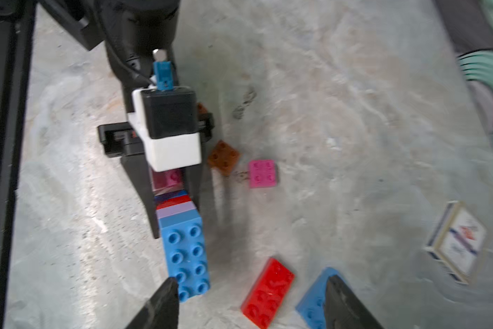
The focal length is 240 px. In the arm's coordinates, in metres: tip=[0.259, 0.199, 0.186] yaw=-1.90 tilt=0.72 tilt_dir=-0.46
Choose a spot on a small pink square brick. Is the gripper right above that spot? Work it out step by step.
Small pink square brick: at (261, 168)
Where the gripper would land: (230, 240)
Gap right in the image: about 0.036 m
Gap up in the image: about 0.081 m
Image right, in the arm's axes = (cos(yaw), sin(yaw)) = (cos(-1.90), sin(-1.90)) = (-0.323, -0.946)
Image up, in the arm's axes = (-sin(yaw), cos(yaw)) = (0.946, -0.323)
Move = gap right * image right + gap up * image up = 0.036 * (-0.323, -0.946) + 0.081 * (0.946, -0.323) = (0.065, -0.060) m
New position = tip + move = (0.259, 0.199) + (0.065, -0.060) = (0.324, 0.139) m
Distance to move = sqrt(0.065^2 + (-0.060)^2) = 0.088 m
Lined up (within 0.02 m)? 0.088 >= 0.02, so no
